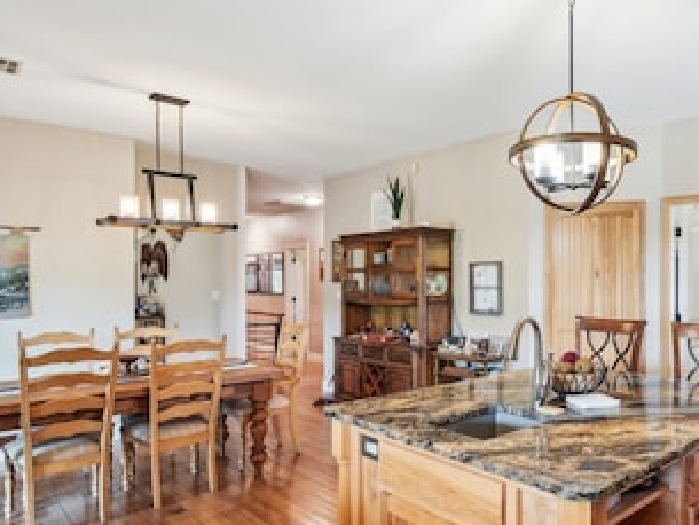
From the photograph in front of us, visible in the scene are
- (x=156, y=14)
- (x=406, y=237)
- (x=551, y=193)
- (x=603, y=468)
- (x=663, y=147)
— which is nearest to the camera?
(x=603, y=468)

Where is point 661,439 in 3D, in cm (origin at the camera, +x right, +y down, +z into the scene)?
(93, 53, 145)

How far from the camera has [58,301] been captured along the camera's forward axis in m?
5.46

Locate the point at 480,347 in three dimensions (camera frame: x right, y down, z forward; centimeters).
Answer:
(122, 78, 491)

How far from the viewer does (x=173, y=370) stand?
3.69 m

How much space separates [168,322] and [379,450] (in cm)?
476

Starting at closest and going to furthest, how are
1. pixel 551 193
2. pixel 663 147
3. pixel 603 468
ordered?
pixel 603 468 < pixel 551 193 < pixel 663 147

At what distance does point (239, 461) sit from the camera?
174 inches

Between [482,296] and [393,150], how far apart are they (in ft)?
5.70

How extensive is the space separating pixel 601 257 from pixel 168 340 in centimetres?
357

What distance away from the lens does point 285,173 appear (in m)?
7.02

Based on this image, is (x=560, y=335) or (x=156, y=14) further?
(x=560, y=335)

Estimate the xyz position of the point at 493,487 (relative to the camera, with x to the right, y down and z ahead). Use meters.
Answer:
(0.39, 0.61, 1.42)

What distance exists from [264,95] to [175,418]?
7.27ft

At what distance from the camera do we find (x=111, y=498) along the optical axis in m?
3.82

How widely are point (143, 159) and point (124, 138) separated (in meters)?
0.42

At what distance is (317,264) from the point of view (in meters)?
9.63

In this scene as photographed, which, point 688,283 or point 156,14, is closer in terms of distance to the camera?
point 156,14

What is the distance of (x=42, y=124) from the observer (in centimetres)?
545

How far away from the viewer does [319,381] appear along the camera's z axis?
25.7ft

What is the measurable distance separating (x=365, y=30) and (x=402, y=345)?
325cm

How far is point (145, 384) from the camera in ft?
12.5
